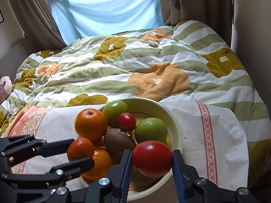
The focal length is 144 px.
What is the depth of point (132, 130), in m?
0.232
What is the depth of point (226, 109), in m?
0.289
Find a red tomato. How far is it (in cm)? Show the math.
Location: (152, 158)
Endpoints: (152, 140), (152, 177)
Size in the image = 177 - 140 = 37 px
Physical size ≈ 2.9 cm
Depth = focal length * physical size / size in the image = 144 * 2.9 / 37 = 11.3 cm
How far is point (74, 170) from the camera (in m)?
0.127
